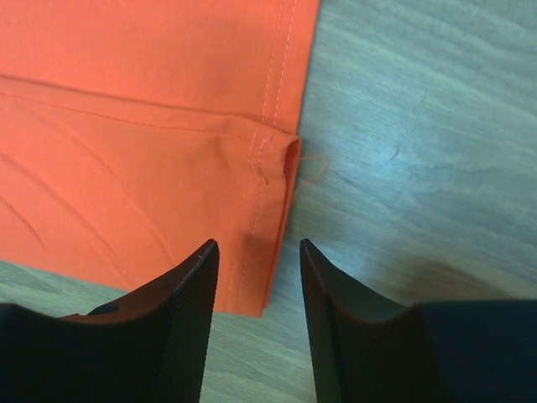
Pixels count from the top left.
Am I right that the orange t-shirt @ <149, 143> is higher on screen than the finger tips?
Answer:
yes
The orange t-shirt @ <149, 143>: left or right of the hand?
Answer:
left
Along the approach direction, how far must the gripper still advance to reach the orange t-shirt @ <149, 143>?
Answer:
about 54 millimeters
